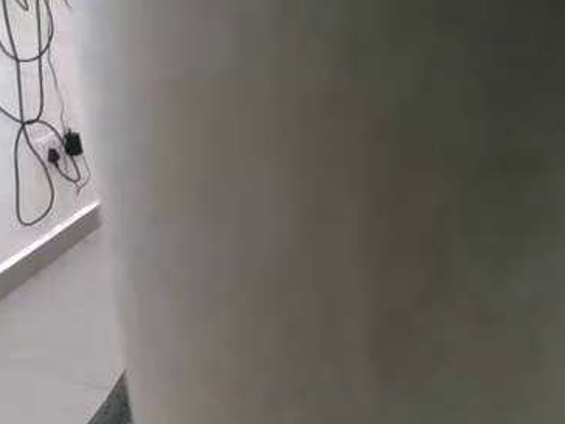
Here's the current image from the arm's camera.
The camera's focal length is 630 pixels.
Question: Camera-to-spot at (348, 142) range? Answer in cm.
Answer: ~4.6 centimetres

Question: Say how far the spot at (325, 107) is from the spot at (329, 331). Answer in cm.
Answer: ~1.8 centimetres

Question: depth from camera for the spot at (325, 107)
Answer in cm.
Answer: ~4.6 centimetres

Question: how far away is the spot at (348, 142) from the spot at (244, 41)
Answer in cm.
Answer: ~1.0 centimetres

Question: Does the gap between the lens and the spot at (177, 328) exceed 8.2 centimetres?
Answer: no

